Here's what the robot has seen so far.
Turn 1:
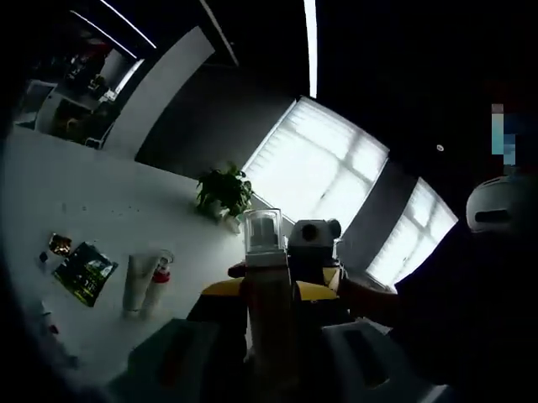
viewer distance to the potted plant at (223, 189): 103 cm
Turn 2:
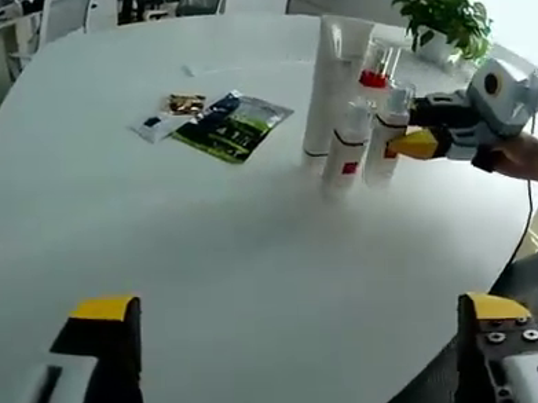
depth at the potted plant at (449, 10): 68 cm
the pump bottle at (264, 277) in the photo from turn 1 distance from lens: 10 cm
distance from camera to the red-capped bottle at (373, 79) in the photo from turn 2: 27 cm
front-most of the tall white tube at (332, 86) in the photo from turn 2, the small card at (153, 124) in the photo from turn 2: the tall white tube
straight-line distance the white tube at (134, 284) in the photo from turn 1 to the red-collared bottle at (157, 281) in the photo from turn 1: 5 cm
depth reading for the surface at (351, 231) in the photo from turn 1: 230 cm
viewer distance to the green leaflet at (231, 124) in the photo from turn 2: 40 cm
